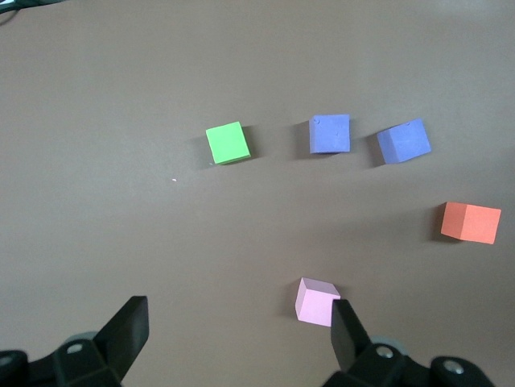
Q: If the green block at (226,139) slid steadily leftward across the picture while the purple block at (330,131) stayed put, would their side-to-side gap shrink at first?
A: No.
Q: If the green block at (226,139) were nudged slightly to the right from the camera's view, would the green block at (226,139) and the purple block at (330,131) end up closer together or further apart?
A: Closer together.
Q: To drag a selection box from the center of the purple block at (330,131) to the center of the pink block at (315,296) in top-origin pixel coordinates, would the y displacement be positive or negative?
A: Positive.
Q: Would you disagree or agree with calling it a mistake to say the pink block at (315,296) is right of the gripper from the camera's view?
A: Disagree.
